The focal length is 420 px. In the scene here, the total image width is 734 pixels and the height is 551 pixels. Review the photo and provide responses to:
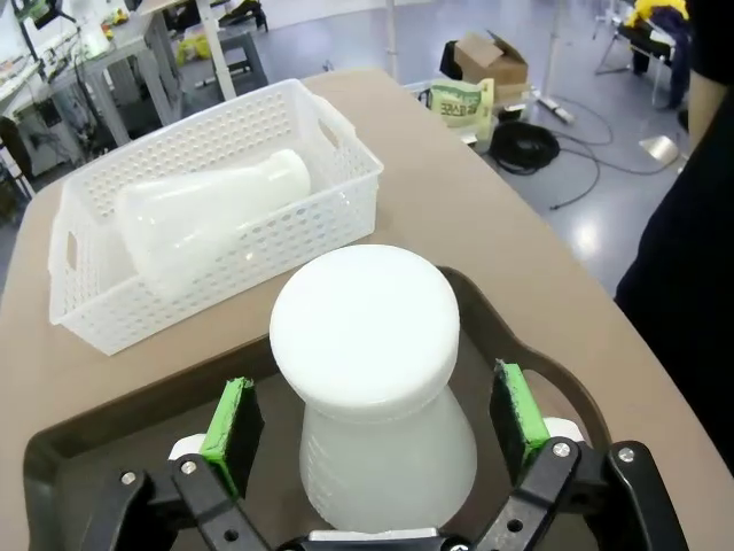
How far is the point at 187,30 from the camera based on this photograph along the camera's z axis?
317.4 centimetres

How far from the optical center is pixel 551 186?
1.589 m

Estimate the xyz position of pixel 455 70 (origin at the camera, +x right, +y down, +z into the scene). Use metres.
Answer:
(0.448, -1.081, 1.869)

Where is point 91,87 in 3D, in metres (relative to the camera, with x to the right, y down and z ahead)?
(-1.423, -1.022, 1.638)

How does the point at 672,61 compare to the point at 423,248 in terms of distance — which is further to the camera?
the point at 672,61

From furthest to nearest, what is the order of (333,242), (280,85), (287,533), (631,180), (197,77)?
(197,77) > (631,180) > (280,85) > (333,242) > (287,533)

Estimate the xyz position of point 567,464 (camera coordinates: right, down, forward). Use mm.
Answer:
(45, 40, 80)

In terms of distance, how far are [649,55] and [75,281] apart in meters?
2.835

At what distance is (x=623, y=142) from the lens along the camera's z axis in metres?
1.745

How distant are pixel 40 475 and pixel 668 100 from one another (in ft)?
10.247

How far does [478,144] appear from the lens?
170.5 centimetres

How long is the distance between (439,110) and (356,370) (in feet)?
5.435

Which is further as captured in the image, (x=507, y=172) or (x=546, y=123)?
(x=546, y=123)

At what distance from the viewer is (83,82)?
163.9 centimetres

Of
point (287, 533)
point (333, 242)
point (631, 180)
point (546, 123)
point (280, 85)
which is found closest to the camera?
point (287, 533)

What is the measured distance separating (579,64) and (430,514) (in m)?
3.073

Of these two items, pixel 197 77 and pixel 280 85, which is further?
pixel 197 77

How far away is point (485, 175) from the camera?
40.2 centimetres

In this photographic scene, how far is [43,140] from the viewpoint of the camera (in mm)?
2086

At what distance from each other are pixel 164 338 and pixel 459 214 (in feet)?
0.923

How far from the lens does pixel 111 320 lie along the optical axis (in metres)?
0.282

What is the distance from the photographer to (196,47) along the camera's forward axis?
2912mm
